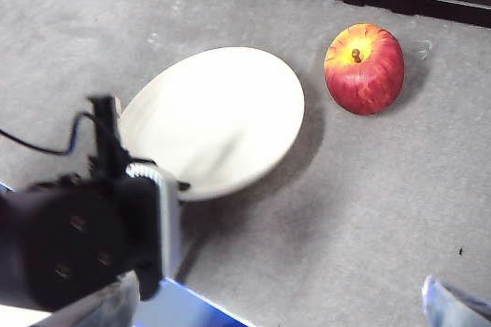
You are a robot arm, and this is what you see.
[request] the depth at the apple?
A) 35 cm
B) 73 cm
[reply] A
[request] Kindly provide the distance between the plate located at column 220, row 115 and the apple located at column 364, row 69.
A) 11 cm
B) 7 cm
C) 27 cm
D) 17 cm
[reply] D
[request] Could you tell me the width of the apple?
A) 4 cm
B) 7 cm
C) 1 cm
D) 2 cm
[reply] B
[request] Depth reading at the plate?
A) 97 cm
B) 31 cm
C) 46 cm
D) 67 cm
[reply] C
